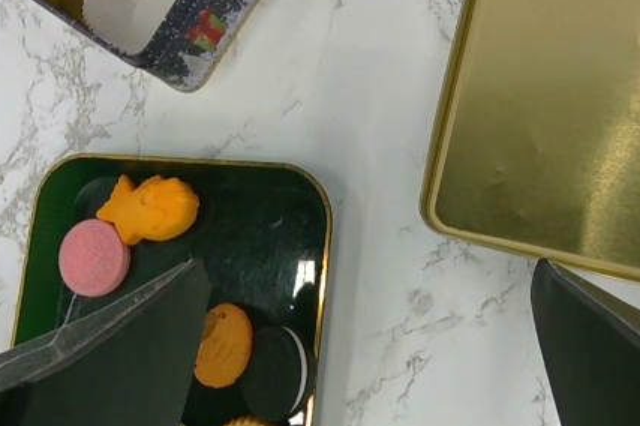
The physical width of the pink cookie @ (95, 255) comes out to 43 millimetres.
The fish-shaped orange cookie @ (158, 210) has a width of 34 millimetres.
